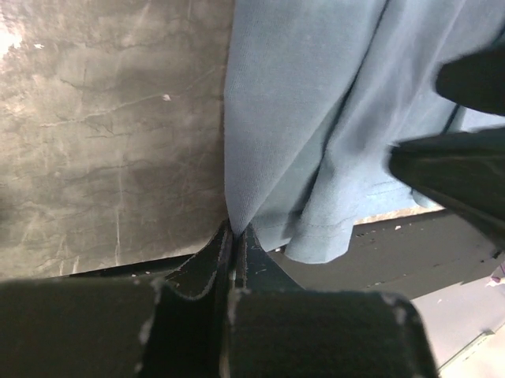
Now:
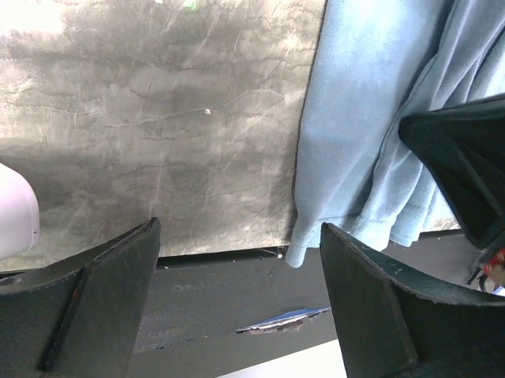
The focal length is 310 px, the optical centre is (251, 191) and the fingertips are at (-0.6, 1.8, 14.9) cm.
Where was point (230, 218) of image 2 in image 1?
[213, 216]
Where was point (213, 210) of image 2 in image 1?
[192, 209]
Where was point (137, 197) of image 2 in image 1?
[98, 203]
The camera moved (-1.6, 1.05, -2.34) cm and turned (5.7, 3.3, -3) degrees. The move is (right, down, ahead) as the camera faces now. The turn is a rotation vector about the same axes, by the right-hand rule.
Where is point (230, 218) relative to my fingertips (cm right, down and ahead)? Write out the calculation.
Match in image 1: (213, 216)
Lens distortion: small
Without the rotation = (213, 216) rotated by (-5.7, -3.3, 3) degrees = (192, 245)
Shift in x = 192 - 230 = -38 px
Pixels from centre = 192 - 251 = -59 px
Depth = (focal length × move right - pixels from centre × move ahead) / shift = (310 × (-1.6) - (-59) × (-2.34)) / (-38) = (-496 - 138.06) / (-38) = -634.06 / (-38) = 16.7 cm
Right of the camera = (x - centre x) × depth / focal length = (230 - 251) × 16.7 / 310 = -1.1 cm
Down from the camera = (y - centre y) × depth / focal length = (218 - 191) × 16.7 / 310 = 1.5 cm
From the fingertips = (right, down, depth) - fingertips = (-1.1, 1.5, 16.7) - (-0.6, 1.8, 14.9) = (-0.5, -0.3, 1.8) cm
If I closed now, would that point be between the fingertips? maybe
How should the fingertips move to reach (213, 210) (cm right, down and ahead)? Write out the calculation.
Match in image 1: (192, 209)
Lens distortion: small
Without the rotation = (192, 209) rotated by (-5.7, -3.3, 3) degrees = (171, 237)
Shift in x = 171 - 213 = -42 px
Pixels from centre = 171 - 251 = -80 px
Depth = (focal length × move right - pixels from centre × move ahead) / shift = (310 × (-1.6) - (-80) × (-2.34)) / (-42) = (-496 - 187.2) / (-42) = -683.2 / (-42) = 16.3 cm
Right of the camera = (x - centre x) × depth / focal length = (213 - 251) × 16.3 / 310 = -2.0 cm
Down from the camera = (y - centre y) × depth / focal length = (210 - 191) × 16.3 / 310 = 1.0 cm
From the fingertips = (right, down, depth) - fingertips = (-2.0, 1.0, 16.3) - (-0.6, 1.8, 14.9) = (-1.4, -0.8, 1.4) cm
If I closed now, would that point be between the fingertips? maybe
